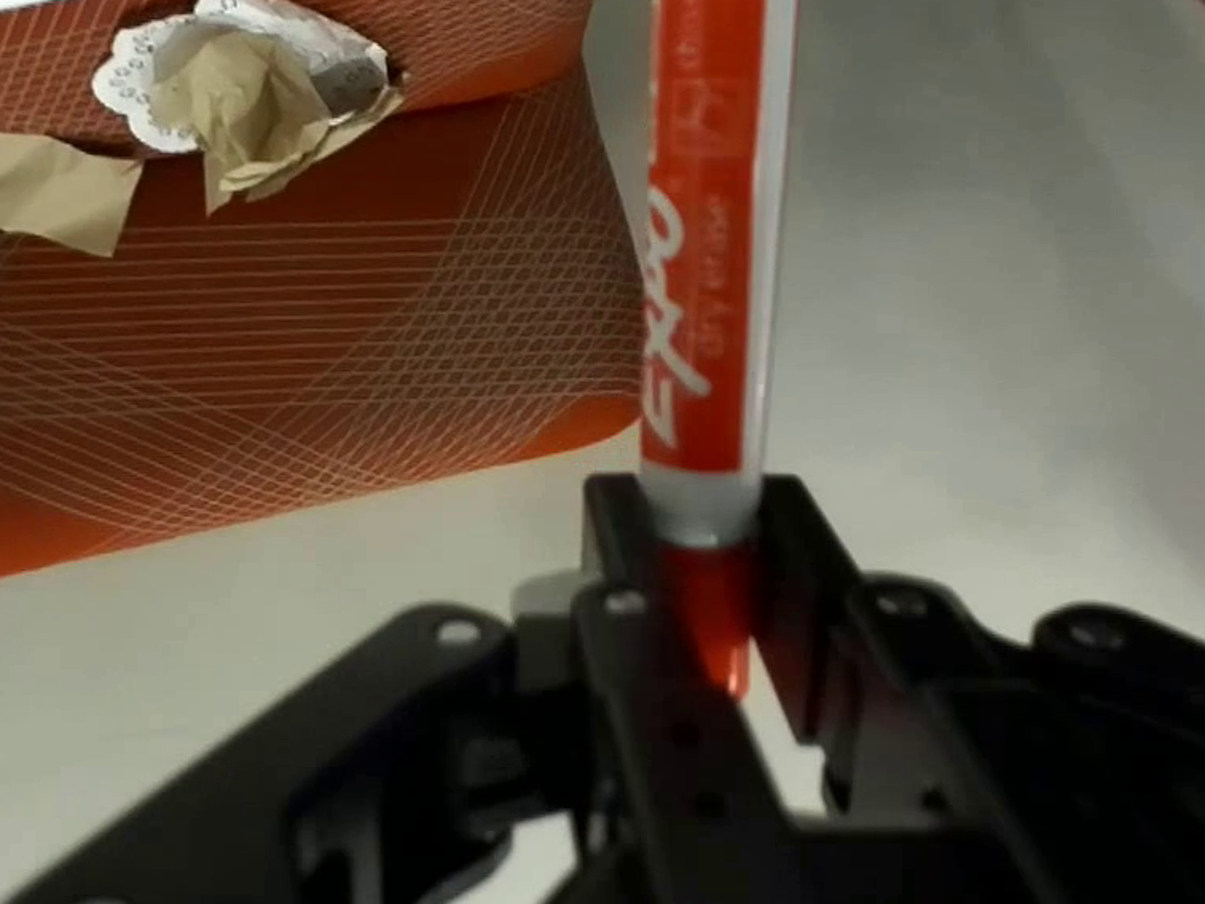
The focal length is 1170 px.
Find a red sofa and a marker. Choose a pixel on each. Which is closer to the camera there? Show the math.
Red sofa: at (85, 359), depth ≈ 110.2 cm
Marker: at (716, 217), depth ≈ 14.6 cm
Comparison: 14.6 < 110.2
Closer: marker
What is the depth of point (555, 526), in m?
1.236
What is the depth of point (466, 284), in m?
1.150
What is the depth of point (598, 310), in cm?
116.5
